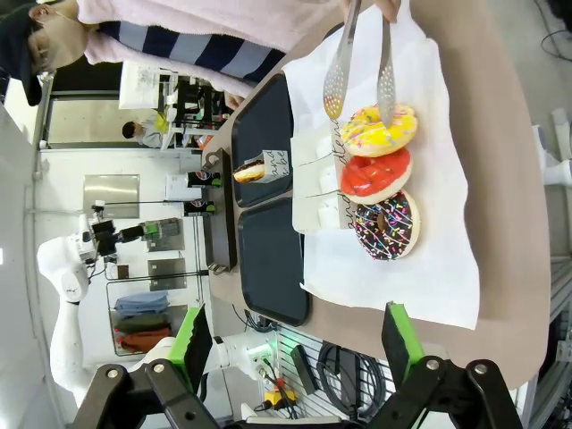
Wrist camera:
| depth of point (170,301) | 363.3 cm |
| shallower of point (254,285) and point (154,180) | point (254,285) |
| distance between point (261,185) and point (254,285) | 24.6 cm |
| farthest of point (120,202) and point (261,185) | point (120,202) |
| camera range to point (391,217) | 36.8 cm |
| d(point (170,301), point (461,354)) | 371.4 cm |
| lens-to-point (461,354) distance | 33.3 cm |
